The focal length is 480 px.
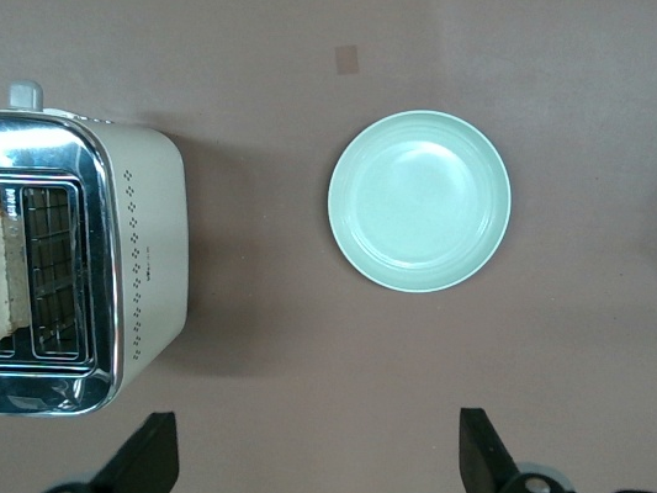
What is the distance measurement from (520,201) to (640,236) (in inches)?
5.79

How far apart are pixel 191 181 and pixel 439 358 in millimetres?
357

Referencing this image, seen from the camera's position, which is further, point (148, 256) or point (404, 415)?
point (404, 415)

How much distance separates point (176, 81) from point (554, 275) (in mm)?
481

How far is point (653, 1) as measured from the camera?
1.593 feet

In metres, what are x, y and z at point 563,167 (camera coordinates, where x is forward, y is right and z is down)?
(0.522, 0.265, -0.090)

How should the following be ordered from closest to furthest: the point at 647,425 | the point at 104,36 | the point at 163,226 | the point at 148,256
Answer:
the point at 148,256
the point at 163,226
the point at 104,36
the point at 647,425

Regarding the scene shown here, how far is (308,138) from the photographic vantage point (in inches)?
20.96

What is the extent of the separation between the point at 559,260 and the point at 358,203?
0.244m

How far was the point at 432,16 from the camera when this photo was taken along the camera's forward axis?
1.645 ft

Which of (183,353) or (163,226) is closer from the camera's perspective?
(163,226)

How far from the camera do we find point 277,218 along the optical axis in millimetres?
551

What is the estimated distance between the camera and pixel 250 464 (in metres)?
0.612

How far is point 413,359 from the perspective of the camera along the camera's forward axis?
574 millimetres

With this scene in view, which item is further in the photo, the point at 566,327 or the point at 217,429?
the point at 217,429

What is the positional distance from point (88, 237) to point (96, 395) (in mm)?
136

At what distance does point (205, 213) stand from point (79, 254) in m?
0.185

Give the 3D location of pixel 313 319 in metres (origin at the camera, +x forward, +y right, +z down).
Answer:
(0.572, -0.017, 0.087)

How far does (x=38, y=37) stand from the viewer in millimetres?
528

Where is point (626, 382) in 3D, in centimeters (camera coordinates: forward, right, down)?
(56.5, 36.5, 16.7)

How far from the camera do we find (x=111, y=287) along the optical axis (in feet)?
1.270

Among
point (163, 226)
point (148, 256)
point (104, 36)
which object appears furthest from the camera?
point (104, 36)

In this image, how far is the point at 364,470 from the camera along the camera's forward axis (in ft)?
1.986
